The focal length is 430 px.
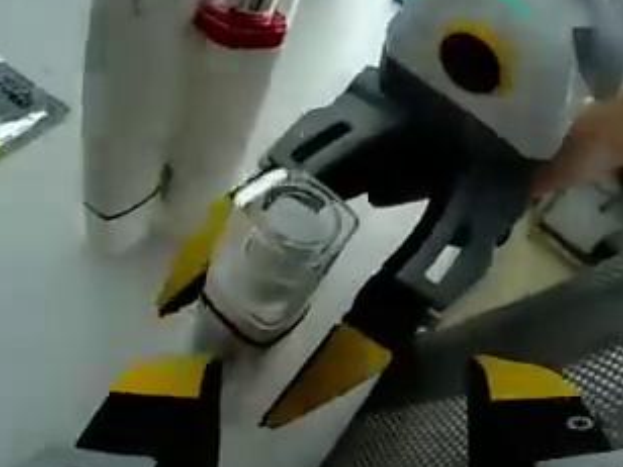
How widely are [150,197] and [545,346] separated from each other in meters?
0.207

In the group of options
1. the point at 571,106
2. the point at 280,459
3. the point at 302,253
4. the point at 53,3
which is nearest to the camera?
the point at 302,253

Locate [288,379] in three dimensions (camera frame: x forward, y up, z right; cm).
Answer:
(20.5, -7.3, -1.2)

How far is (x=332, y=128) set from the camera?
0.554 ft

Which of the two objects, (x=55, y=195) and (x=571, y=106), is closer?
(x=571, y=106)

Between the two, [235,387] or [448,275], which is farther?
[235,387]

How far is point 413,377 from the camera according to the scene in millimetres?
232

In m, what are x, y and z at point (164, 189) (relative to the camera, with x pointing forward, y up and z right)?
(0.216, 0.022, -0.078)

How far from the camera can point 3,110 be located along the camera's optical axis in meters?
0.234

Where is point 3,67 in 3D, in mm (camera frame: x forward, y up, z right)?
(259, 120, -253)

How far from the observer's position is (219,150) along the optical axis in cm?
20.2

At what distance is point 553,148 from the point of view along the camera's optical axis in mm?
137

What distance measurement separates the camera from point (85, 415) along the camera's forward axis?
6.07 inches

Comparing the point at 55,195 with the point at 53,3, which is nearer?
the point at 55,195

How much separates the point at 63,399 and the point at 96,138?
113 mm

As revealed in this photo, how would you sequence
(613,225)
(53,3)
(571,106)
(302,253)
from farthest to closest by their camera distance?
(613,225)
(53,3)
(571,106)
(302,253)

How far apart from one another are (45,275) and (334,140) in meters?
0.159

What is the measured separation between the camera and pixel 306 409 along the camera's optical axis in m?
0.136

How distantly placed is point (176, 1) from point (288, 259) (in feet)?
0.345

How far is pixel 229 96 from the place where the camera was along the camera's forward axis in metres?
0.179

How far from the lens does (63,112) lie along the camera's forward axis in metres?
0.264

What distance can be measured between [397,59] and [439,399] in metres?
0.181
